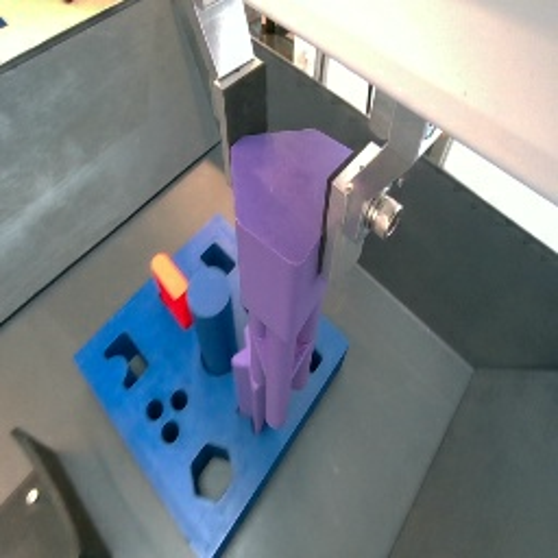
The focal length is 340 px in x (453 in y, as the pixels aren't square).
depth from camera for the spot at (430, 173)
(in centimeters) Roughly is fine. 39 centimeters from the camera.
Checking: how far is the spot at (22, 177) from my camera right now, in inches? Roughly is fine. 18 inches, roughly.
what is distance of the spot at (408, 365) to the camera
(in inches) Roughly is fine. I'd say 18 inches.
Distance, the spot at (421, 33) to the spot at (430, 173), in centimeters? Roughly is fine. Somewhere around 37 centimeters.
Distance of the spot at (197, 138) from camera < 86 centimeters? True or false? true
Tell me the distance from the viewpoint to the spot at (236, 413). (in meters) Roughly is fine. 0.36 meters.
